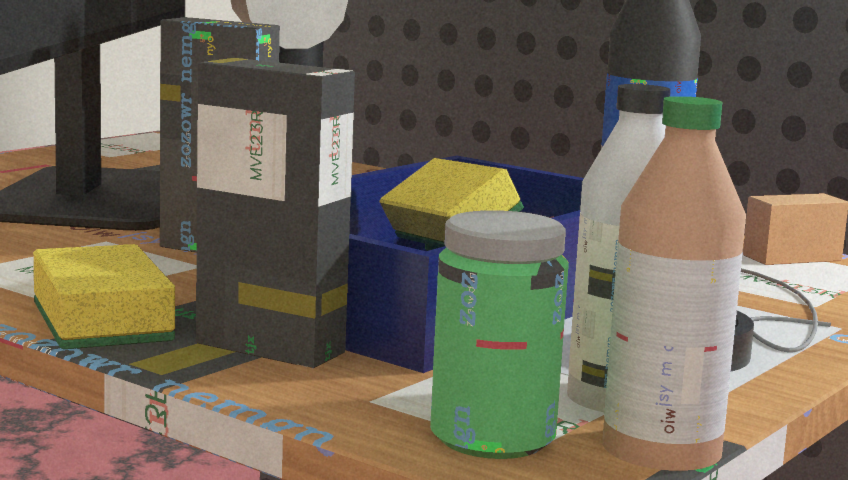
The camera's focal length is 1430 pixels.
- viewer distance to the sponge @ column 446, row 197: 103.3 cm
- closer: the point at column 110, row 228 or the bottle @ column 675, row 299: the bottle @ column 675, row 299
- dist the sponge @ column 446, row 197 to the point at column 334, row 179: 17.1 cm
- distance camera to the box @ column 795, row 228: 120.8 cm
